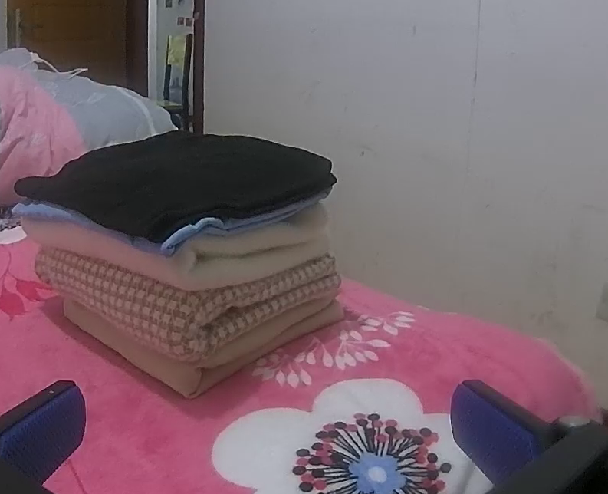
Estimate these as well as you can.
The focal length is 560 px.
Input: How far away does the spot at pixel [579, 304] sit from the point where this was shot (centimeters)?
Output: Close to 120.6 centimeters.
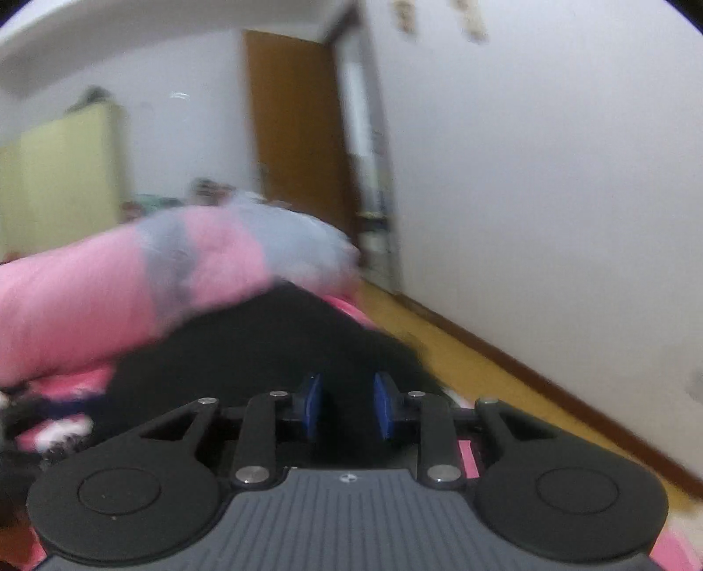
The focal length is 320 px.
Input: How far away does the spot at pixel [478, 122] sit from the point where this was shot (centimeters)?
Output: Close to 99.8 centimeters.
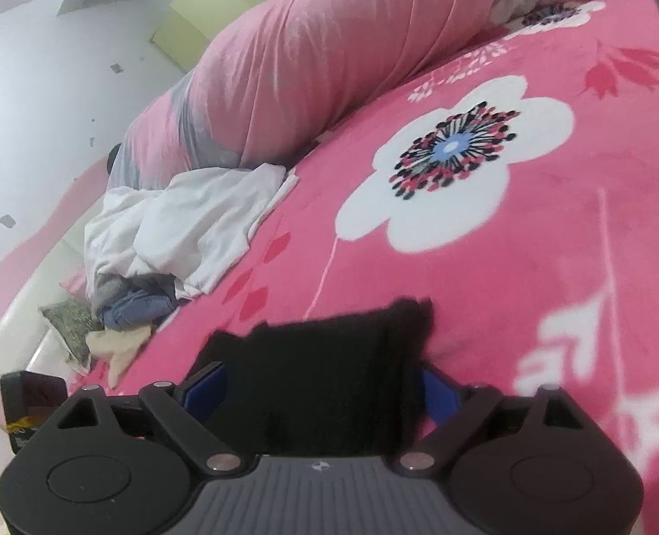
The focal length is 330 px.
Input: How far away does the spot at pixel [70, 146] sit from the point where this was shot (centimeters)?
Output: Close to 120.1 centimeters.
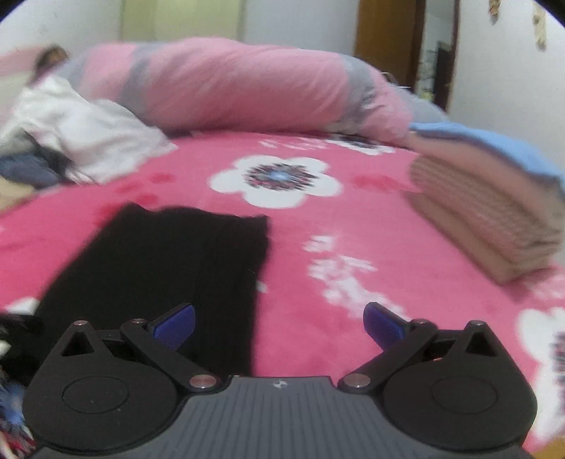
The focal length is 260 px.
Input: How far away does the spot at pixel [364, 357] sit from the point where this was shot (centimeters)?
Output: Close to 19.2 centimeters.
